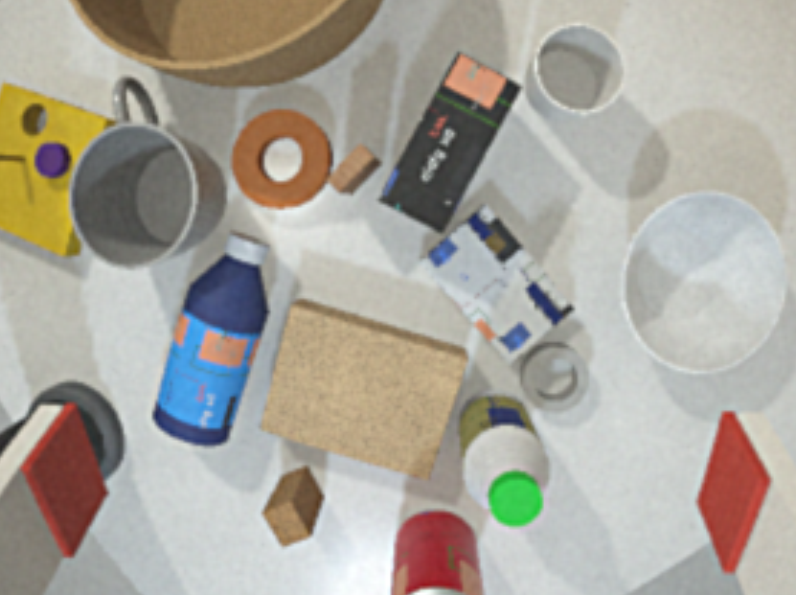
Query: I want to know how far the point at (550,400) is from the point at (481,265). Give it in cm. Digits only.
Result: 11.0
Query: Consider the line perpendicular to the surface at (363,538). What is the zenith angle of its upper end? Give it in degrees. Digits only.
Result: 0
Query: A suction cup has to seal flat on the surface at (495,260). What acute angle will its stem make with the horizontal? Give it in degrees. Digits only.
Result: 90
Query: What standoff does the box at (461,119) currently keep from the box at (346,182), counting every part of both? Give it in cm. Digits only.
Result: 1.4
